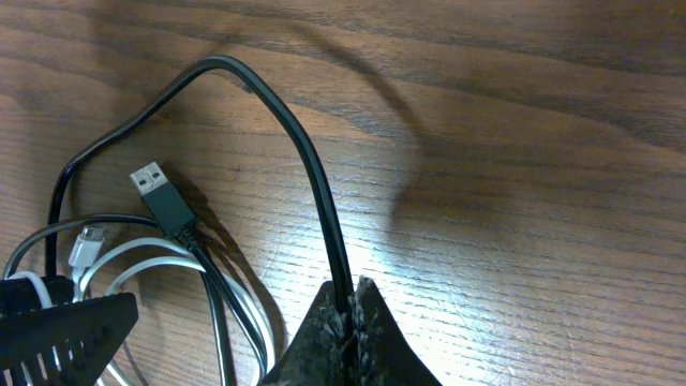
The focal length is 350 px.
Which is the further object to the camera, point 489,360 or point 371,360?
point 489,360

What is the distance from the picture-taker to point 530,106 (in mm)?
110

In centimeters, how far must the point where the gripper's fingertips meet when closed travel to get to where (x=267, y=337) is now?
6.5

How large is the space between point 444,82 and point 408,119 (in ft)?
0.055

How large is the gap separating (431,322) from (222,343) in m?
0.090

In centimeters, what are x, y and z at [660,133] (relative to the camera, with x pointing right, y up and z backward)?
(9.5, 1.7, -10.2)

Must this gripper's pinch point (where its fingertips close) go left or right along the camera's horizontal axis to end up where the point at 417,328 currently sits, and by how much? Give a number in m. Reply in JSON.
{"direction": "right", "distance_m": 0.029}

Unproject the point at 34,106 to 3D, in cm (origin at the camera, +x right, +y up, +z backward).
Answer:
(-15.0, 4.2, -17.0)

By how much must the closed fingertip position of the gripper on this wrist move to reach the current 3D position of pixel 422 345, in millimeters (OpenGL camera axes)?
(31, -23, -34)

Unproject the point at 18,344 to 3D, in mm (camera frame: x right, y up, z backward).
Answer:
(-96, -46, -103)

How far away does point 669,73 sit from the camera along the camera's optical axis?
10.0 centimetres

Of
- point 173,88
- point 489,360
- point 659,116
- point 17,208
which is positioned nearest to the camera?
point 659,116

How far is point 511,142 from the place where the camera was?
0.113 metres

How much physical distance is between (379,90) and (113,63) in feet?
0.398

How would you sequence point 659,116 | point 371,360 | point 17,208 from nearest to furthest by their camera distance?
point 371,360 → point 659,116 → point 17,208

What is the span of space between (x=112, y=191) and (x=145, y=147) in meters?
0.029

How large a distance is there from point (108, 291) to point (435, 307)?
15.3 centimetres

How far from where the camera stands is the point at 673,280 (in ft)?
0.344

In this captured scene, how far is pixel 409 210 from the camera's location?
125 millimetres

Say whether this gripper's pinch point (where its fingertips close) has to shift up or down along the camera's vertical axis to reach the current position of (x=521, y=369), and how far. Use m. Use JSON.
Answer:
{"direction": "down", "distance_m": 0.027}

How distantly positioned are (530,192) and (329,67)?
8.1 cm

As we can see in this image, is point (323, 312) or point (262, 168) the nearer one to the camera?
point (323, 312)

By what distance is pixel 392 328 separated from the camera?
6.9 cm

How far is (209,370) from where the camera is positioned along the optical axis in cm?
15.8

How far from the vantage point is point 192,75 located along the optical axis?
142 mm

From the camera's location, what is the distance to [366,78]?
12.4cm
